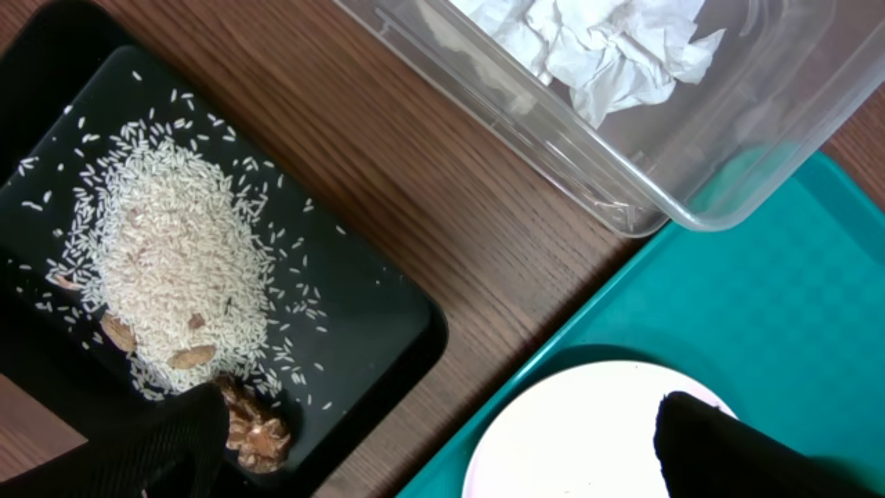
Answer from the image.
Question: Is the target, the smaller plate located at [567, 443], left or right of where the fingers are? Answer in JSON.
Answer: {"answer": "right"}

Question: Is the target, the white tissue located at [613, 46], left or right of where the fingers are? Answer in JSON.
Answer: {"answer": "right"}

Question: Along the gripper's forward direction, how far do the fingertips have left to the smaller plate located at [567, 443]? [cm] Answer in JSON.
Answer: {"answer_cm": 13}

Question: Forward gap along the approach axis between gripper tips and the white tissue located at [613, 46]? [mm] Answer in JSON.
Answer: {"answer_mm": 181}

